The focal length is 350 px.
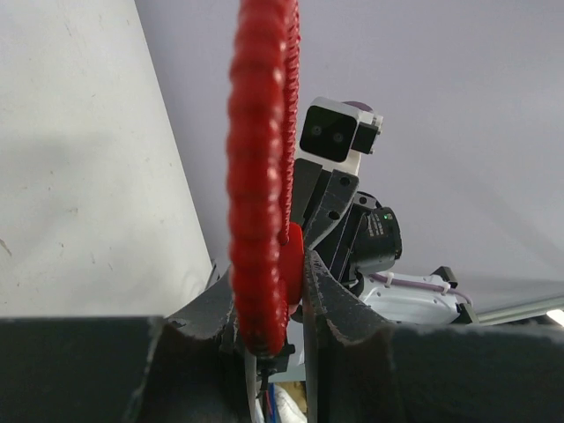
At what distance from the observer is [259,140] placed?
0.061 m

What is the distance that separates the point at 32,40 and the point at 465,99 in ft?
2.422

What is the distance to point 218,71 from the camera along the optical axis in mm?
690

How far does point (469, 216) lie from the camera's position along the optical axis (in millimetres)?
795

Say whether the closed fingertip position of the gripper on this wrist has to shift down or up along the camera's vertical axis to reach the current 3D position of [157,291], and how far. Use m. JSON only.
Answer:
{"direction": "down", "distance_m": 0.081}

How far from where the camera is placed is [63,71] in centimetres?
33.9

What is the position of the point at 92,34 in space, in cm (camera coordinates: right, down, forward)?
(-23.3, -22.0, 41.8)

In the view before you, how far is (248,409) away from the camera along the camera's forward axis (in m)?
0.091

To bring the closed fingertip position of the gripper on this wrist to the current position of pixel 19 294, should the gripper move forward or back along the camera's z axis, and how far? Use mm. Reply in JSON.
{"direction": "forward", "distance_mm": 81}

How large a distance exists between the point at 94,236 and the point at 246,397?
0.303m

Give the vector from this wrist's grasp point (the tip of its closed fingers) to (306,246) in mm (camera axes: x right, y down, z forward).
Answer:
(14, 0, 52)

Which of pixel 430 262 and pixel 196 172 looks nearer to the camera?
pixel 196 172

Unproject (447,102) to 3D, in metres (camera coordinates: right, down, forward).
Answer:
(0.345, -0.235, 0.718)

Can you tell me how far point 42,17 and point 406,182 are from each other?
2.236 feet

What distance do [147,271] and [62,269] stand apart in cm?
15.9

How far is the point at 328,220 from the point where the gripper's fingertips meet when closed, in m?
0.085

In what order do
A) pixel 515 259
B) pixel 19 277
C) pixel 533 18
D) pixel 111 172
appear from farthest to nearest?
pixel 515 259
pixel 533 18
pixel 111 172
pixel 19 277

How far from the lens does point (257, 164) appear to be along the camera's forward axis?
62mm

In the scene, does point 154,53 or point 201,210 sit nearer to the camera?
point 154,53

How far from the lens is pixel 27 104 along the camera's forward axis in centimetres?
27.7

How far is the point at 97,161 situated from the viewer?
366 mm

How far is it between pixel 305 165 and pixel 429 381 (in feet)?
0.760

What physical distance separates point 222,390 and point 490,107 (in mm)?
838

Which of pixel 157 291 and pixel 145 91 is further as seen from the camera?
pixel 145 91

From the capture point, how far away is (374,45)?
0.689 meters

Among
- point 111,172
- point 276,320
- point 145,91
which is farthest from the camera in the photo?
point 145,91

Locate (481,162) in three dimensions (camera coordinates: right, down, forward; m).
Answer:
(0.441, -0.116, 0.758)
